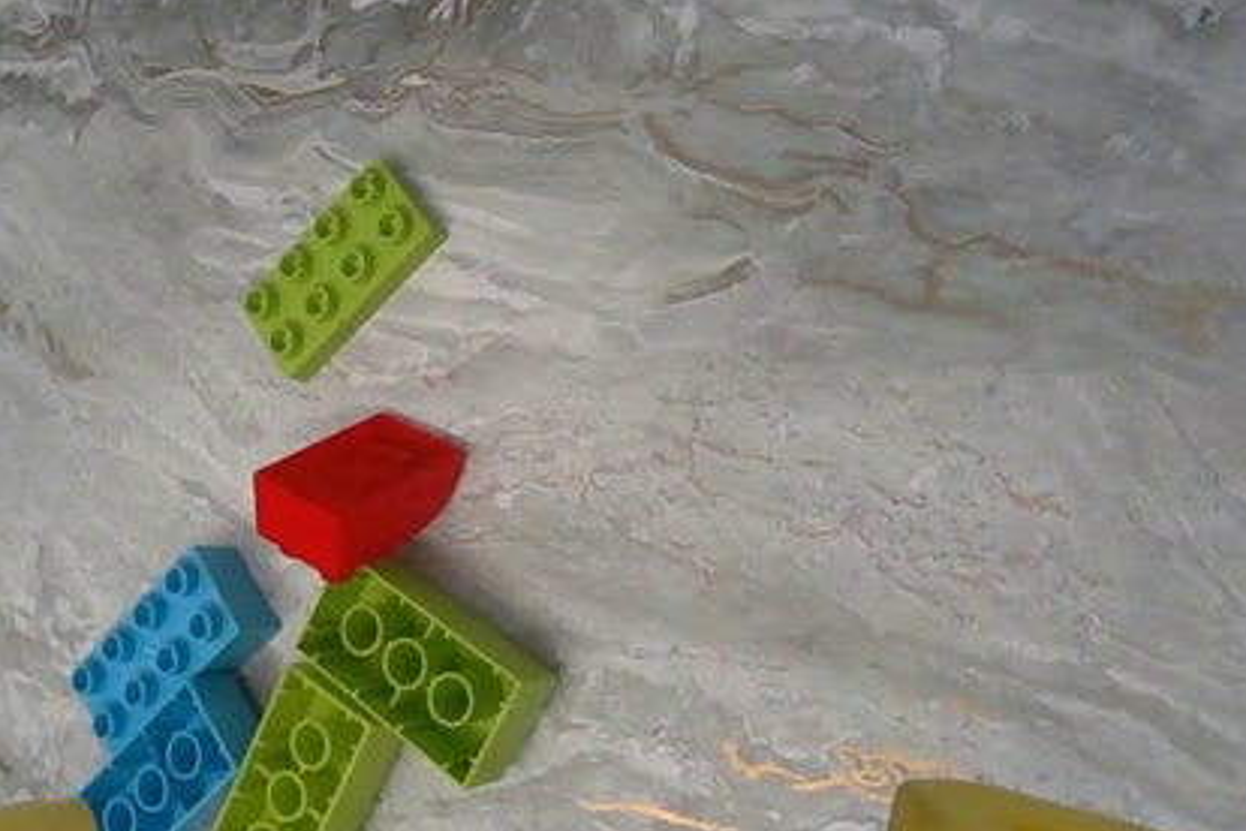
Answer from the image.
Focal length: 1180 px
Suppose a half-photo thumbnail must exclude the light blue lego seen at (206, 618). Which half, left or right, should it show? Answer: right
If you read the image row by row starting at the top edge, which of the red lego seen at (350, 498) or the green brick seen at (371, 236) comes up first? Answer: the green brick
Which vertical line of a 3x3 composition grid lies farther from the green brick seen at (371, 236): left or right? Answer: right
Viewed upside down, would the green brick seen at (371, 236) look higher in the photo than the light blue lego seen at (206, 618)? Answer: no
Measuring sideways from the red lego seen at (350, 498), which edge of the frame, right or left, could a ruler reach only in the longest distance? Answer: right
